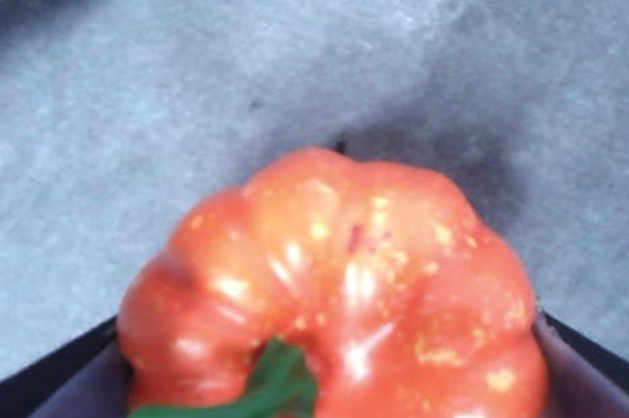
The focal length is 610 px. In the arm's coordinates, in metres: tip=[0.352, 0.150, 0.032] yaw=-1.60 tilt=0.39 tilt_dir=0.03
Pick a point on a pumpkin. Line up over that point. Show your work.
Pumpkin: at (338, 304)
Spot straight below the gripper: (334, 323)
Gap right in the image ≈ 0.001 m
Gap up in the image ≈ 0.009 m
Image right, in the arm's axes = (cos(yaw), sin(yaw)) = (cos(-1.60), sin(-1.60)) = (-0.029, -1.000)
Image up, in the arm's axes = (-sin(yaw), cos(yaw)) = (1.000, -0.029)
Move = gap right · image right + gap up · image up = 0.001 · (-0.029, -1.000) + 0.009 · (1.000, -0.029) = (0.009, -0.001) m
Goal = tip + move = (0.352, 0.150) + (0.009, -0.001) = (0.361, 0.149) m
Distance to move = √(0.009² + (-0.001)²) = 0.009 m
Lined up already (within 0.02 m)? 0.009 < 0.02, so yes
